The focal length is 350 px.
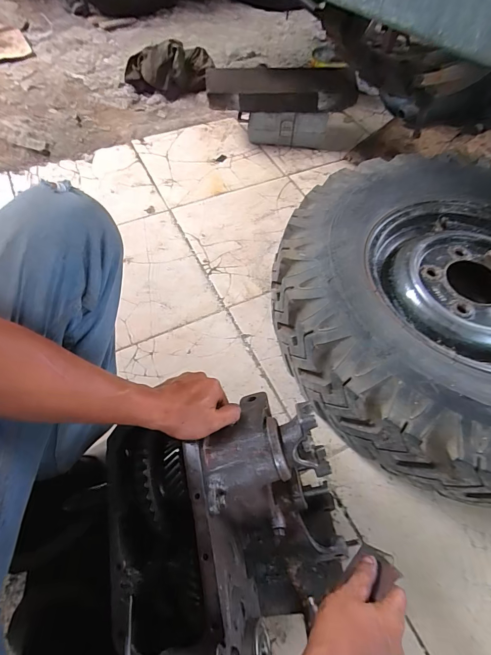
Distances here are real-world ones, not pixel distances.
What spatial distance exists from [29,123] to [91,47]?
2.376ft

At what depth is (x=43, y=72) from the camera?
1.482 metres

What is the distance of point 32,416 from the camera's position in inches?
13.06

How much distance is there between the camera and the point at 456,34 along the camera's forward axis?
1.522ft

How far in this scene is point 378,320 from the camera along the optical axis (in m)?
0.587

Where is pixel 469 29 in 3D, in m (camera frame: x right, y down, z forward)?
(0.288, -0.383, 0.449)

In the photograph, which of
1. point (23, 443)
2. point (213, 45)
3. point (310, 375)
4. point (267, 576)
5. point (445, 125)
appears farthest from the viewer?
point (213, 45)

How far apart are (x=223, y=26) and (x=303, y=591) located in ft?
7.744

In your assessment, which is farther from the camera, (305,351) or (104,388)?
(305,351)

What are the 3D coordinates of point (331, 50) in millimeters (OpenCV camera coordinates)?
(318, -1027, 1295)

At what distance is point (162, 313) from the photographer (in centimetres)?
83.4

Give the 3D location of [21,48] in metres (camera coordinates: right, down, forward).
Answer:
(-0.998, -1.247, 1.557)

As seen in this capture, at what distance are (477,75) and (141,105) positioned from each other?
45.18 inches

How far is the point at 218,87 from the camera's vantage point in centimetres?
106.1

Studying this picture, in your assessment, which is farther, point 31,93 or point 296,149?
point 31,93

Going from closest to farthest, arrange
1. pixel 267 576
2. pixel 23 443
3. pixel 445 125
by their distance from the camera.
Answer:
pixel 23 443, pixel 267 576, pixel 445 125

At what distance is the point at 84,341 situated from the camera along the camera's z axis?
16.17 inches

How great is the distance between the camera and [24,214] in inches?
13.75

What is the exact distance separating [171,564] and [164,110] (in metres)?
1.467

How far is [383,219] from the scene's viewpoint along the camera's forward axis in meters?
0.753

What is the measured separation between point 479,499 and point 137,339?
0.698 metres

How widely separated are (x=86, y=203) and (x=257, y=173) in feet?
2.843

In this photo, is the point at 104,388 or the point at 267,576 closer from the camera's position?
the point at 104,388
